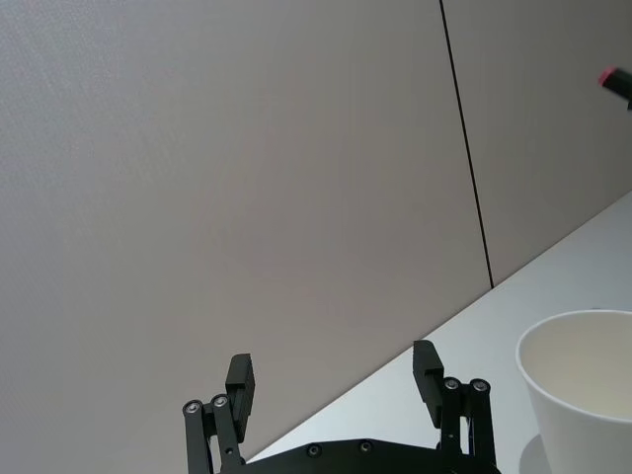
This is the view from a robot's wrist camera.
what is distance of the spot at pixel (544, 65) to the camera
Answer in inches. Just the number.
19.8
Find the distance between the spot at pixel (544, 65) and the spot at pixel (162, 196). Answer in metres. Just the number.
0.501
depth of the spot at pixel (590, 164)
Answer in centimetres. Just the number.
58.7
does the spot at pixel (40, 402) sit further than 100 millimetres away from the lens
yes
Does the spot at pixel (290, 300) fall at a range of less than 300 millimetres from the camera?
no
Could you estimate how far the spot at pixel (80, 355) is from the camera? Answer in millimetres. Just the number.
288
